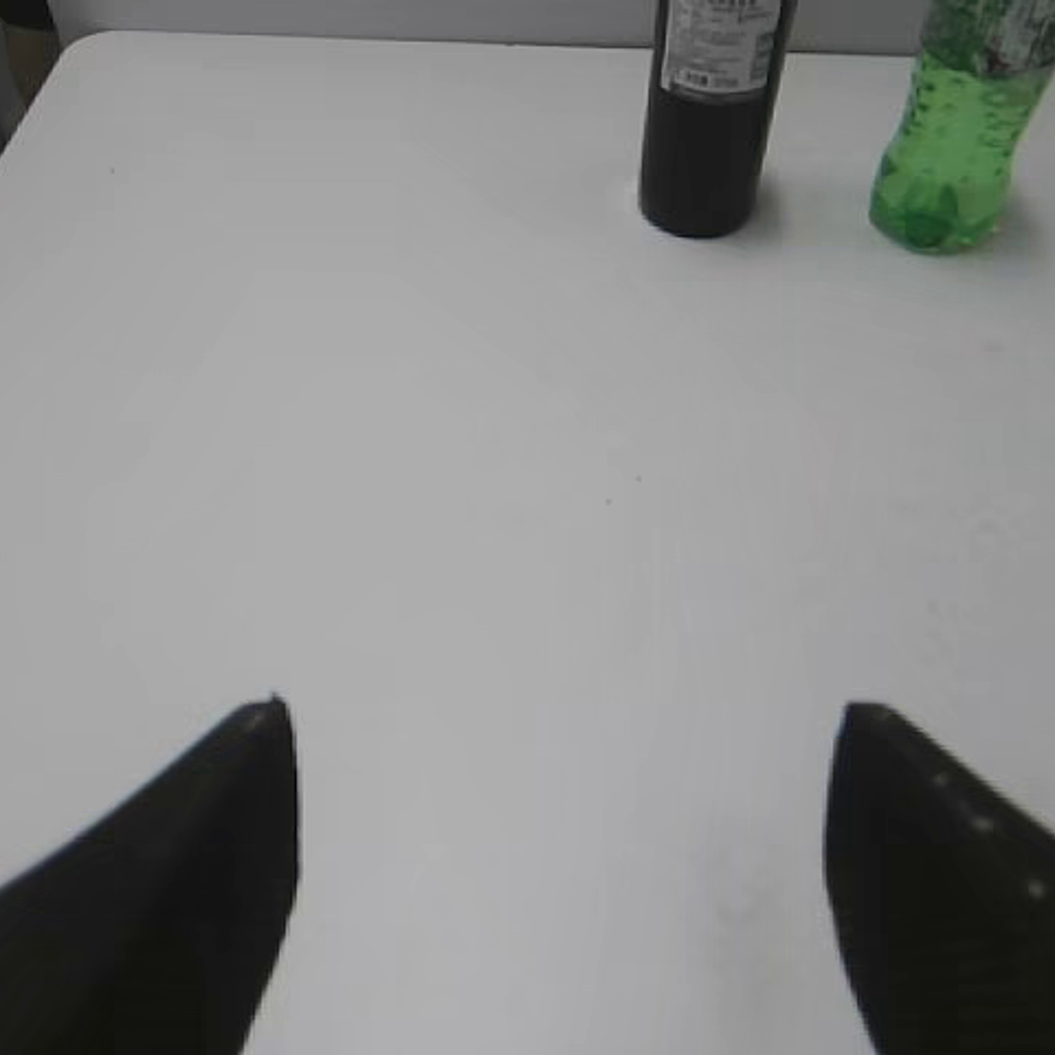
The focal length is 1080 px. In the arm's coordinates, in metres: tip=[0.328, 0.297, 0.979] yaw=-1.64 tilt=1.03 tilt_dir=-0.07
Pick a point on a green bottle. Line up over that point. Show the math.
Green bottle: pixel (987, 60)
Where the gripper would land: below the image
Gap right in the image ≈ 0.181 m
Gap up in the image ≈ 0.377 m
Image right, in the arm's axes = (cos(yaw), sin(yaw)) = (cos(-1.64), sin(-1.64)) = (-0.069, -0.998)
Image up, in the arm's axes = (-sin(yaw), cos(yaw)) = (0.998, -0.069)
Move = gap right × image right + gap up × image up = 0.181 × (-0.069, -0.998) + 0.377 × (0.998, -0.069) = (0.364, -0.207) m
New position = tip + move = (0.328, 0.297) + (0.364, -0.207) = (0.692, 0.090) m
Length of the move = √(0.364² + (-0.207)²) = 0.419 m
Lined up before moving (within 0.02 m)? 0.419 ≥ 0.02, so no
